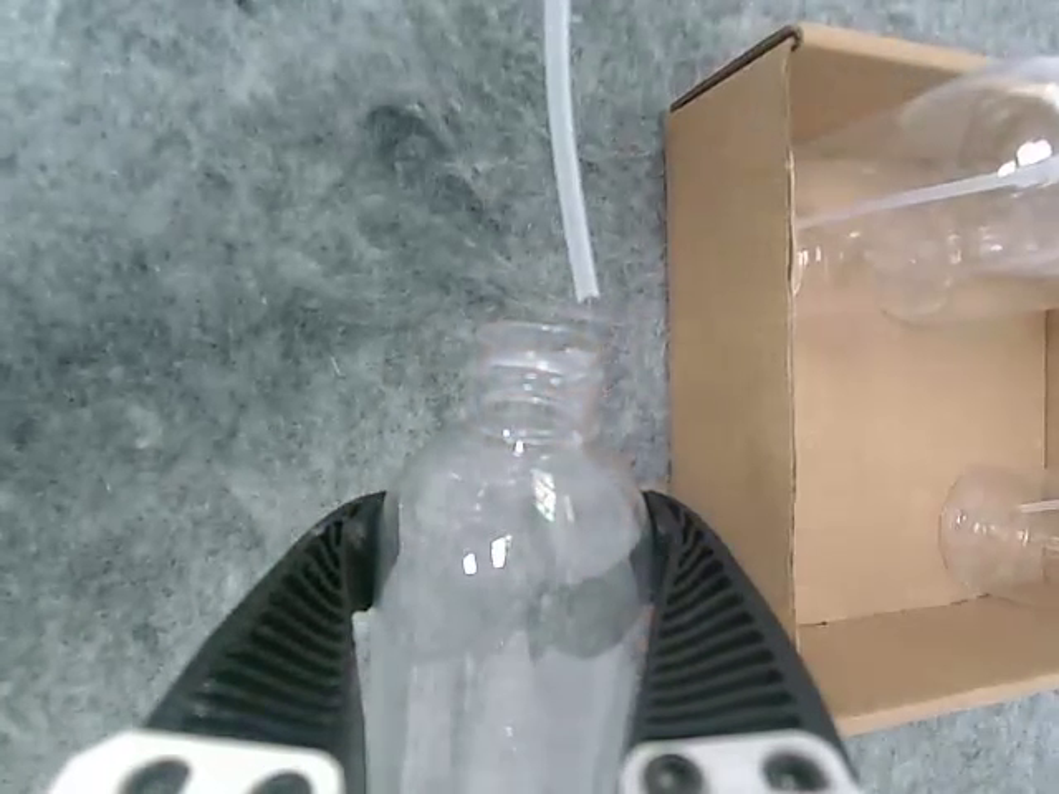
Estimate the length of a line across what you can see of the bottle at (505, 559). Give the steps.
Physical span: about 4.3 cm
Edges: (382, 555), (650, 564)
Span in the image = sqrt((650 - 382)^2 + (564 - 555)^2) = 268 px
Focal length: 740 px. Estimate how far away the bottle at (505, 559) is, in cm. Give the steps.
Distance = focal length * physical span / span in the image = 740 * 4.3 / 268 = 11.9 cm
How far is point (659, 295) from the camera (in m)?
0.20
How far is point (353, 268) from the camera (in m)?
0.17
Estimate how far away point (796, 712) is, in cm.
8.4
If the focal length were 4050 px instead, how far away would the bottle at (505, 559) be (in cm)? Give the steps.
Distance = focal length * physical span / span in the image = 4050 * 4.3 / 268 = 65.0 cm
